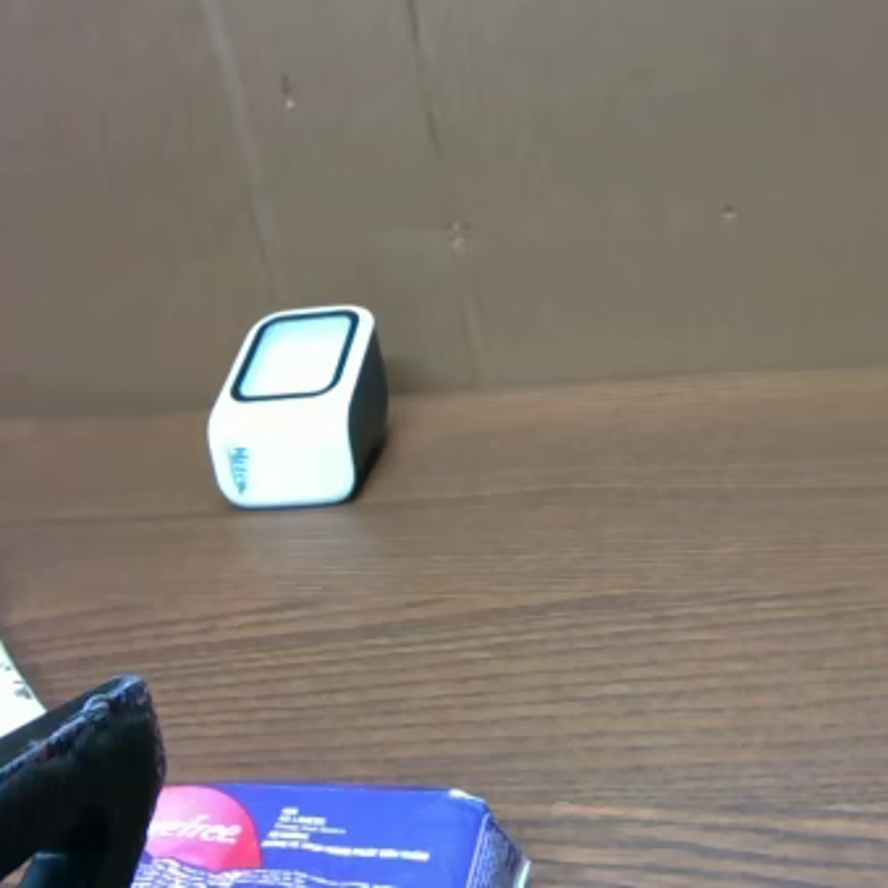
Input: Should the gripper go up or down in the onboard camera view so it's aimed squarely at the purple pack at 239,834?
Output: down
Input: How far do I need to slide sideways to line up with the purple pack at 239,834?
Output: 0.091 meters to the left
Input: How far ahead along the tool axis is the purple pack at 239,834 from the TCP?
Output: about 0.091 meters
